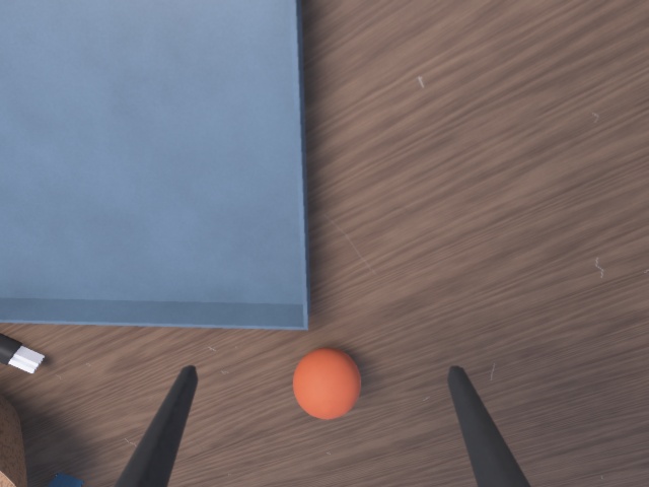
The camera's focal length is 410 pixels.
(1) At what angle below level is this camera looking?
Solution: 57°
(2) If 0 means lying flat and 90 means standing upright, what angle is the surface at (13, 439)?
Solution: 54°
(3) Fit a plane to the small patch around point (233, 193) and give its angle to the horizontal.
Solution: 0°
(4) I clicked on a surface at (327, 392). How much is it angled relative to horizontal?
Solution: 38°
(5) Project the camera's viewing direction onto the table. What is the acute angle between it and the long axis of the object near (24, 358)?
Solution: 55°
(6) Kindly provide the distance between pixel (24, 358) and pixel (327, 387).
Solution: 192mm
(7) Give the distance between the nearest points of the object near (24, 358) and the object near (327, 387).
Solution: 163mm
